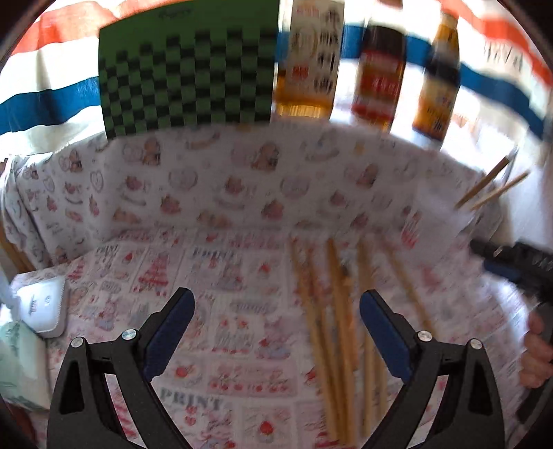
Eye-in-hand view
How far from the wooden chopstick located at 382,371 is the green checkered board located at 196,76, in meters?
~0.302 m
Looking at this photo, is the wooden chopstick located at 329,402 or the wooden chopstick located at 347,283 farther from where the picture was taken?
The wooden chopstick located at 347,283
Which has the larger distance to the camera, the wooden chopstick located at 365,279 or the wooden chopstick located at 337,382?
The wooden chopstick located at 365,279
